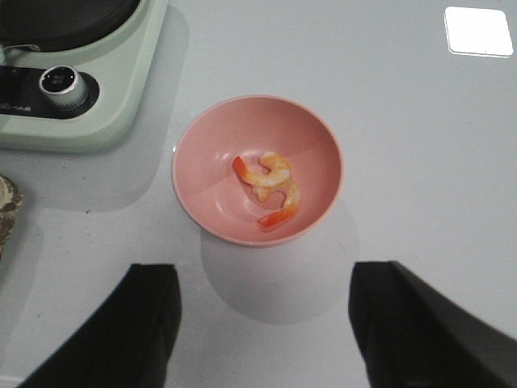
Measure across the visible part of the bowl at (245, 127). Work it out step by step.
Real size ≈ 13.2 cm
Opposite edges: (190, 124), (325, 214)
Size in pixels = √((325 − 190)² + (214 − 124)²) = 162 px
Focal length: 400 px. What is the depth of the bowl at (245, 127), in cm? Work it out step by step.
Depth = focal length × real size / size in pixels = 400 × 13.2 / 162 = 32.6 cm
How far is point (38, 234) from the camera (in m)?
0.349
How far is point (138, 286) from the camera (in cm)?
10.1
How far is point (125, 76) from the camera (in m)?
0.352
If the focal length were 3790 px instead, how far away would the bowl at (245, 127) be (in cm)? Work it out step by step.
Depth = focal length × real size / size in pixels = 3790 × 13.2 / 162 = 308.8 cm
